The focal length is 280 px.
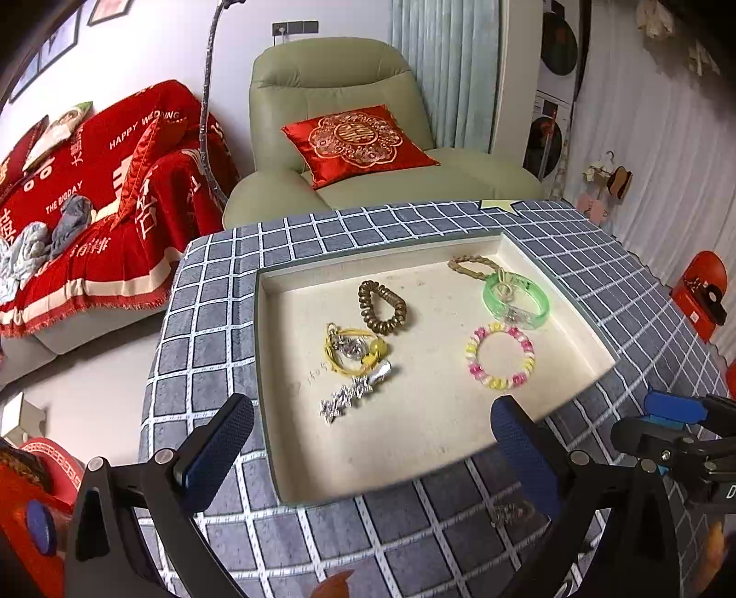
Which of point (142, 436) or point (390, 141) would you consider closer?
point (142, 436)

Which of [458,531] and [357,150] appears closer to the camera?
[458,531]

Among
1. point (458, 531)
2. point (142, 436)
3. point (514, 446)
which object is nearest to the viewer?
point (514, 446)

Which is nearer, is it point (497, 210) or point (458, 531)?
point (458, 531)

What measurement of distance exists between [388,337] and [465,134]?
118.5 cm

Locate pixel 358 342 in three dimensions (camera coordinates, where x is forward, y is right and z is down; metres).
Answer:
(0.229, -0.011, 0.023)

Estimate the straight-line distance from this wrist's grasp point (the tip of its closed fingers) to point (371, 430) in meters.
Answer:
0.071

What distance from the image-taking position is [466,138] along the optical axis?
1016 mm

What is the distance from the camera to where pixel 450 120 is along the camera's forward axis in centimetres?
103.1

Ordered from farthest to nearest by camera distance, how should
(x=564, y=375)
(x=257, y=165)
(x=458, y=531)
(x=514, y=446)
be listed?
1. (x=257, y=165)
2. (x=564, y=375)
3. (x=458, y=531)
4. (x=514, y=446)

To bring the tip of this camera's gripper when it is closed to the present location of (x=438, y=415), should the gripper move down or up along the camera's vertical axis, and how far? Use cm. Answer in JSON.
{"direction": "down", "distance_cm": 3.8}

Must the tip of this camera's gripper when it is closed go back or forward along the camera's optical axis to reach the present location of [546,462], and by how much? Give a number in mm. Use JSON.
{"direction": "back", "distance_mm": 68}

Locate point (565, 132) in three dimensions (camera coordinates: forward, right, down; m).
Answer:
(1.438, 1.472, -1.379)

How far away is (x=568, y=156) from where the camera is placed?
1660mm

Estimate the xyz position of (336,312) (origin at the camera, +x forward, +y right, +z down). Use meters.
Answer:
(0.261, -0.033, -0.002)

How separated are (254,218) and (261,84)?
30.35 inches

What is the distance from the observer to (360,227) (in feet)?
1.252

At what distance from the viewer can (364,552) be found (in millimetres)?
128

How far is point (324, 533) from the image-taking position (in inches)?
5.38

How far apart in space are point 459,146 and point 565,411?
4.064 ft

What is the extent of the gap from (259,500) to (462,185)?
0.827m

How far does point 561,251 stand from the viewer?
0.358m

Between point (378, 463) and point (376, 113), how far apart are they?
110.4 centimetres

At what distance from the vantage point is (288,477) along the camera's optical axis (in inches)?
6.10

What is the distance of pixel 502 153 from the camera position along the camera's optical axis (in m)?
1.074

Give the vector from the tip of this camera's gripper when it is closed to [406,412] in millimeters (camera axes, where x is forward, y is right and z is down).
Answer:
(63, 25, 35)

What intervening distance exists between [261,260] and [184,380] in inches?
6.96
